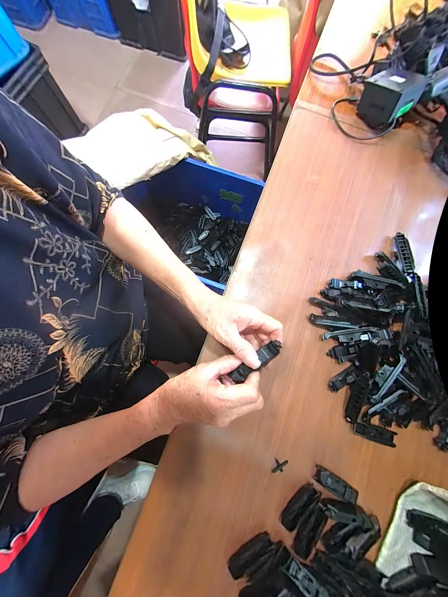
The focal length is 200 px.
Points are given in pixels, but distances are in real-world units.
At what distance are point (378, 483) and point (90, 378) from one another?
465 millimetres

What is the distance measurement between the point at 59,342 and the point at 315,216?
43.1 centimetres

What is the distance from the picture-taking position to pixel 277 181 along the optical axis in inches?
15.30

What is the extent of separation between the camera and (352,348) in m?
0.325

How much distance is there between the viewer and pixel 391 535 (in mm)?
291

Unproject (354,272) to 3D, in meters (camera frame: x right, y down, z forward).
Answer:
(0.228, -0.045, 0.354)

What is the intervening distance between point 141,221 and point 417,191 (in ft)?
1.708

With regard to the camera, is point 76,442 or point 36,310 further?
point 76,442

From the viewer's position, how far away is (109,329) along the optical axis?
0.314m

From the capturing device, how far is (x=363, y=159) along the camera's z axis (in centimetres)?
40.7

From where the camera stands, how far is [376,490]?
307mm

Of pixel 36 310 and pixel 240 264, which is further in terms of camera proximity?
pixel 240 264

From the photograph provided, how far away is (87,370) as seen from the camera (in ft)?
0.975

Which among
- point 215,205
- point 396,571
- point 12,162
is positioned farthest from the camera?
point 215,205

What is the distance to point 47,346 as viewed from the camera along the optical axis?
0.716ft

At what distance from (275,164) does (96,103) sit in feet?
4.397

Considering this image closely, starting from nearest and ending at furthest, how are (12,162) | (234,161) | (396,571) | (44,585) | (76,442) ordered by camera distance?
(12,162)
(76,442)
(396,571)
(44,585)
(234,161)

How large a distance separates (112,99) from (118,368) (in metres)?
1.505

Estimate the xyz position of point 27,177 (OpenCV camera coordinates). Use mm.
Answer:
(-180, -111, 187)

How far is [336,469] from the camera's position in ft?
1.017

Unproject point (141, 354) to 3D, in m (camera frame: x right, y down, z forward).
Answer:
(-0.162, 0.110, 0.399)

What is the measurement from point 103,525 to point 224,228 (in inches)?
42.20

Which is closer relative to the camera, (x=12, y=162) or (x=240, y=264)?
(x=12, y=162)
